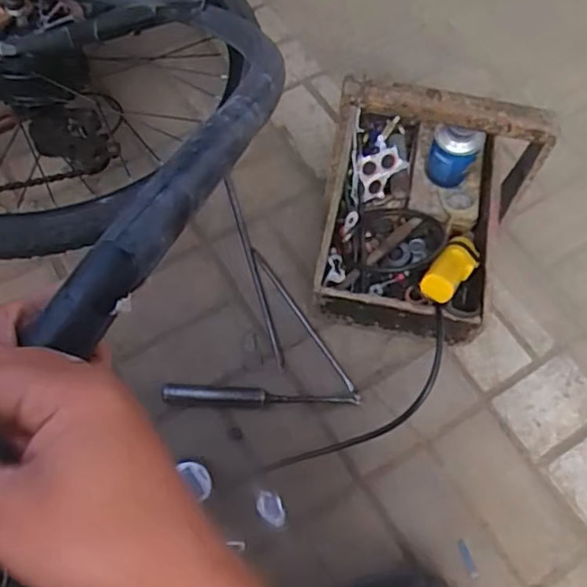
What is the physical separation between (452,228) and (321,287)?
22.6 cm

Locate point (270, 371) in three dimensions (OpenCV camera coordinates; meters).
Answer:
(-0.031, 0.105, 0.811)

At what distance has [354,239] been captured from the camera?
32.72 inches

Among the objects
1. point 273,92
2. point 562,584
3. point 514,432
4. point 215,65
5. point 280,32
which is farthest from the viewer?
point 280,32

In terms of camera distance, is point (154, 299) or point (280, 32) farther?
point (280, 32)

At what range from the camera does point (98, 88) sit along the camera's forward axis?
2.850 feet

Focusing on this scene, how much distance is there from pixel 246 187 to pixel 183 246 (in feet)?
0.51

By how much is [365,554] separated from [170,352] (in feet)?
1.19

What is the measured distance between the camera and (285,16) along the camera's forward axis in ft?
3.76

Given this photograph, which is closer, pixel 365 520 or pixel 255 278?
pixel 365 520

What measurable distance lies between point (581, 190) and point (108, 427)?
0.92 metres

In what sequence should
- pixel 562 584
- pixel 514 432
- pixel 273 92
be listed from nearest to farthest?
pixel 273 92, pixel 562 584, pixel 514 432

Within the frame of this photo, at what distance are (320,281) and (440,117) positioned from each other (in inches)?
9.57

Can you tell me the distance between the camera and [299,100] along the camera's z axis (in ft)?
3.40

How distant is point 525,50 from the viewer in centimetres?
108.2

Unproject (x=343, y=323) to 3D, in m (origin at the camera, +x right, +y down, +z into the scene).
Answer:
(0.070, 0.041, 0.834)

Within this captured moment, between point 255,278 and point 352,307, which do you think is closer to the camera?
point 352,307

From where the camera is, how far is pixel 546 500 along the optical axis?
74.9 centimetres

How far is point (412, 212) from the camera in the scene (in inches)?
33.64

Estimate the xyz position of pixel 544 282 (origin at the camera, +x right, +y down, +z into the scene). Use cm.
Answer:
(36.3, -1.7, 87.0)

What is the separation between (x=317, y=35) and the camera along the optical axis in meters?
1.08

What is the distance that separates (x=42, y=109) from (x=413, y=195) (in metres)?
0.53

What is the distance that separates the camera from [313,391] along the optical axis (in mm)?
792
